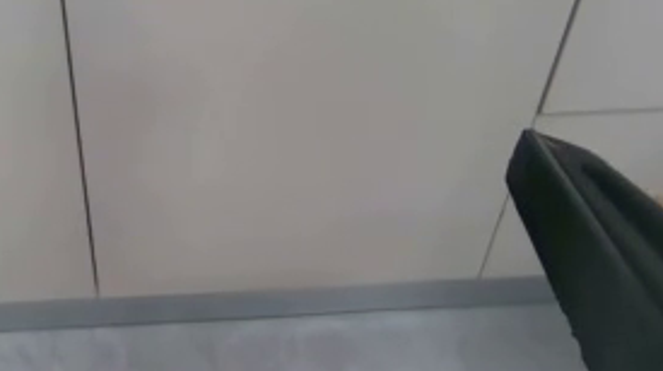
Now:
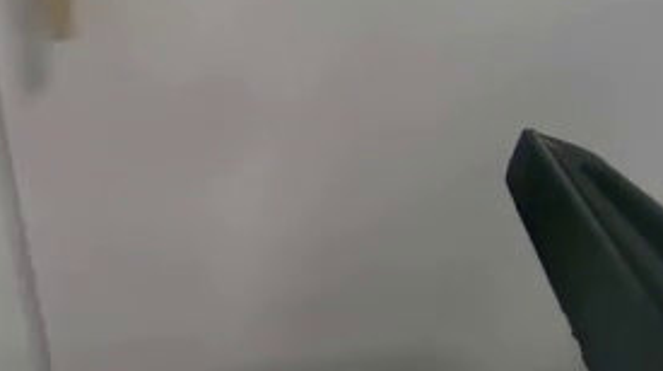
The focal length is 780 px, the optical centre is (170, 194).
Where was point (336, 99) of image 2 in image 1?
out of view
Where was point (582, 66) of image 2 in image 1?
out of view
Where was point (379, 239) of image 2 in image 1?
[332, 40]
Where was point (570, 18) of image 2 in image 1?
out of view
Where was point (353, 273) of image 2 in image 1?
[315, 69]
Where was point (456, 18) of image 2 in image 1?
out of view
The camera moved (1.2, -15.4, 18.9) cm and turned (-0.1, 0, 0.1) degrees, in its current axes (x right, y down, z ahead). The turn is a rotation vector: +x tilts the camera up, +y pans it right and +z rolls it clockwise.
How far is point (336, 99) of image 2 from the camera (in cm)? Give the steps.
Same point in image 1: out of view, so can't triangulate
Depth ≈ 38.1 cm
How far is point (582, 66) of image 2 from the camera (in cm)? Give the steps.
Same point in image 1: out of view, so can't triangulate
Depth ≈ 37.9 cm
